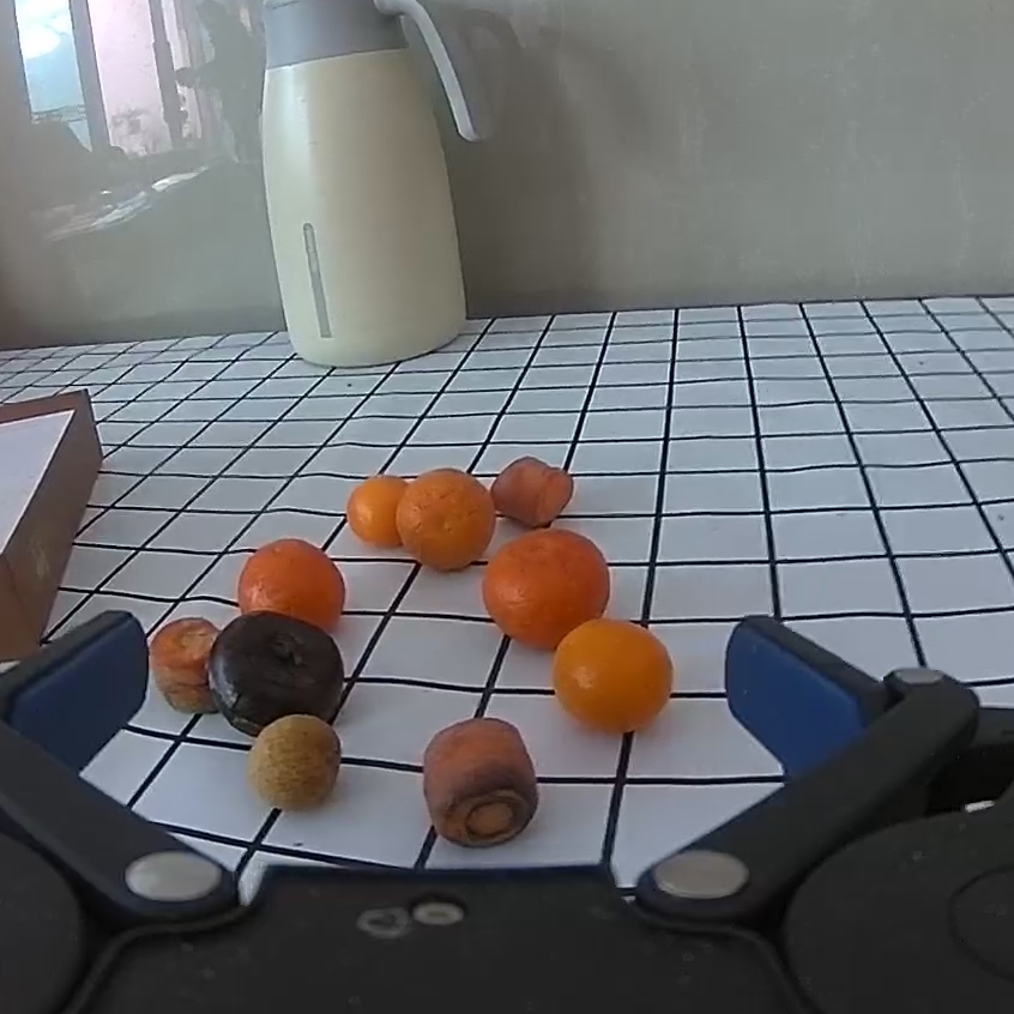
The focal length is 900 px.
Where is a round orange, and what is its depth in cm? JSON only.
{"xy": [613, 673], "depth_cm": 24.5}
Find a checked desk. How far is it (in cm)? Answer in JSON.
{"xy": [942, 459], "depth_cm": 37.5}
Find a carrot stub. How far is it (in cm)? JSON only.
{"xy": [483, 780], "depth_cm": 21.0}
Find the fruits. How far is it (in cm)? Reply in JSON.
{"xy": [542, 590], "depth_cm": 28.8}
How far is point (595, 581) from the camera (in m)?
0.29
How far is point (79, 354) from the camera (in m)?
0.78
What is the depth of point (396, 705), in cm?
28.1
